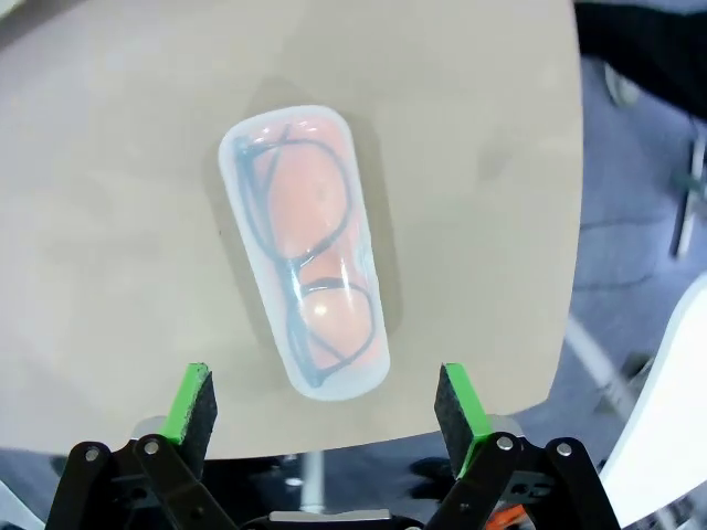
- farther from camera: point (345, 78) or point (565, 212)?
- point (565, 212)
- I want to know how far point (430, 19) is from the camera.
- 16.6 cm
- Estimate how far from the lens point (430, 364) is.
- 26.5 cm
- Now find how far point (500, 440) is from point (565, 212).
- 17.7 cm
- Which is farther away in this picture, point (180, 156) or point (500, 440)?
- point (180, 156)
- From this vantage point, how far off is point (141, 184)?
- 19.2 cm
